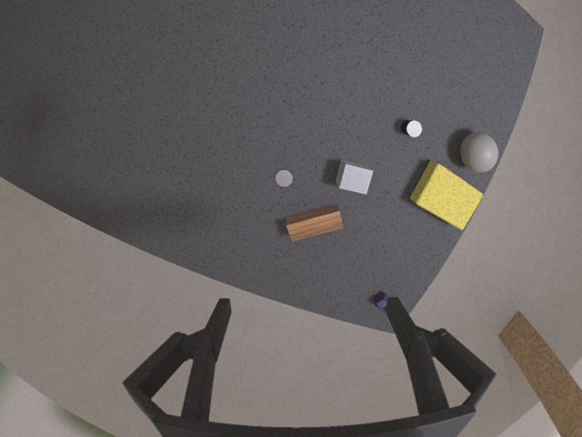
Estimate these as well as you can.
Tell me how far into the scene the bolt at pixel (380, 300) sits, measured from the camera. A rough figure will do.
around 44 cm
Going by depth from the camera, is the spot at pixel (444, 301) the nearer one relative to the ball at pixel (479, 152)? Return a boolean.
false
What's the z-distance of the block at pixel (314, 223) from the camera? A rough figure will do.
around 38 cm
